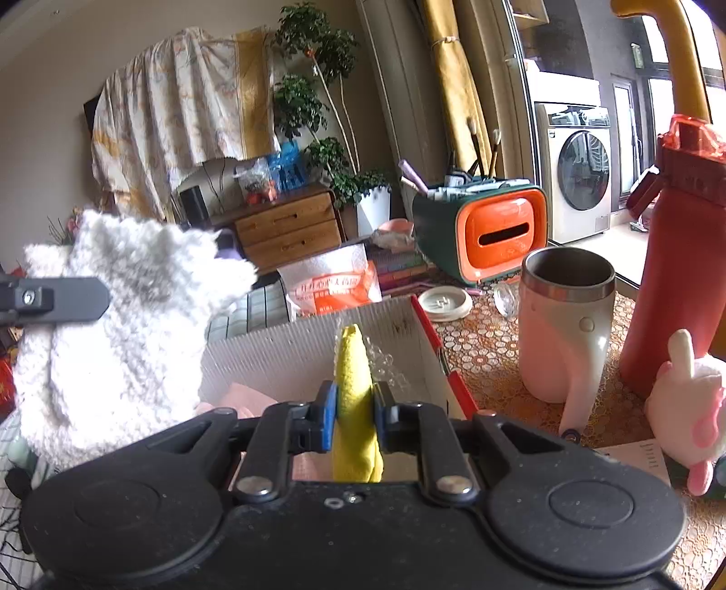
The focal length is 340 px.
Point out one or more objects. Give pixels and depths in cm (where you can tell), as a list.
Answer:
- pink-and-white plush toy [694,404]
- box [291,354]: 32.7 cm
- steel-rimmed white mug [567,327]: 21.7 cm
- folded yellow cloth [354,377]: 12.6 cm
- red bottle [681,272]

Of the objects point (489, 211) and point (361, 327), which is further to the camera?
point (489, 211)

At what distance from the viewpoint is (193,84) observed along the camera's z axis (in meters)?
1.370

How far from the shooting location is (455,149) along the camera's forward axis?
1.402 m

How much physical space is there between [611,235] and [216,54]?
8.597 feet

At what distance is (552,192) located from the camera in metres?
1.493

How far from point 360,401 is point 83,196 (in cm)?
231.7

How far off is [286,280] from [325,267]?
5.9cm

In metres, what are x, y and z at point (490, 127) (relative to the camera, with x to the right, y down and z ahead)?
(0.639, -0.868, 1.356)

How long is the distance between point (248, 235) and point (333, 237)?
43.7 cm

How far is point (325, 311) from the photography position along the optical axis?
43.8 centimetres

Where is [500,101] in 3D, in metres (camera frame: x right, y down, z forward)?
(0.670, -0.970, 1.259)

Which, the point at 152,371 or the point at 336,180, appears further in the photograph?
the point at 336,180

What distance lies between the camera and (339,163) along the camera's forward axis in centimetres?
169.1

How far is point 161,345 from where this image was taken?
117 mm

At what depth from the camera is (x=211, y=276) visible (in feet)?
0.418

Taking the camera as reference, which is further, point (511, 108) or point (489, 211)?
point (511, 108)

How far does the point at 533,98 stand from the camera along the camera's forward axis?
48.37 inches
